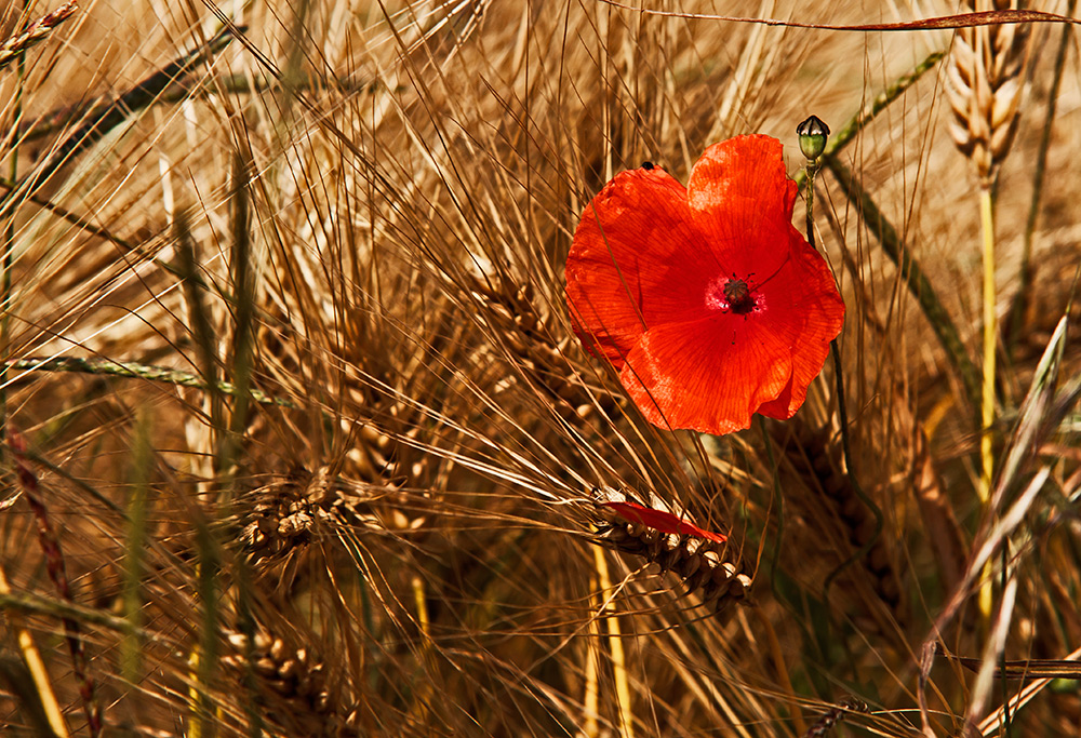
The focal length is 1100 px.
To fit around the red poppy flower, the fingers should spread 0.066 m.
From the poppy petal seen at (629,259) to the red poppy flower seen at (705,289) it is 0.021 m.
Along its longest axis, the poppy petal seen at (629,259) measures 0.047 m.
